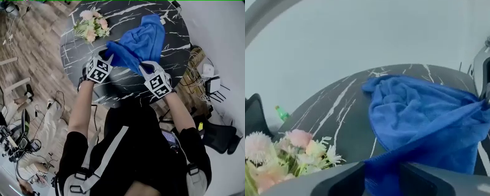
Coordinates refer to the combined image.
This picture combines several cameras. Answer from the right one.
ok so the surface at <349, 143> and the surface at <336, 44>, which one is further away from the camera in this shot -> the surface at <336, 44>
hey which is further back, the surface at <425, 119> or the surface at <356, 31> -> the surface at <356, 31>
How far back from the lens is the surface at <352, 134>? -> 16.8 centimeters
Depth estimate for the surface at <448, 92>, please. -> 18.0 centimeters
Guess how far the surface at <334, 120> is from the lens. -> 21.7 centimeters
